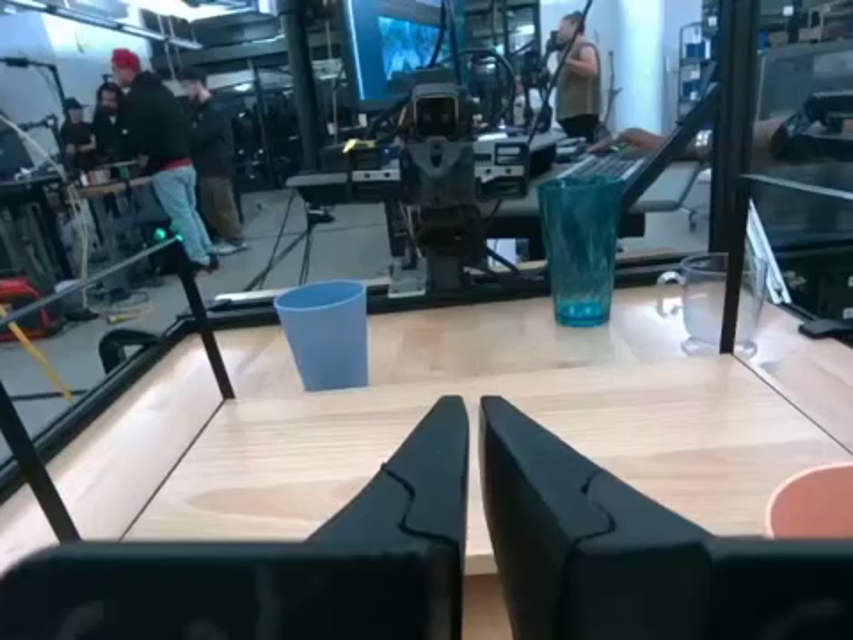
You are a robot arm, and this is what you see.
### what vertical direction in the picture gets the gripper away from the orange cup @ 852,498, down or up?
up

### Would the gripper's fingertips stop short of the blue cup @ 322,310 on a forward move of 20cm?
yes

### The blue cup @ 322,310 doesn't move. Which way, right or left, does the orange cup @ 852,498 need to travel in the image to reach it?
left

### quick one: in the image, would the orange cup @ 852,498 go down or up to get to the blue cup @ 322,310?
up

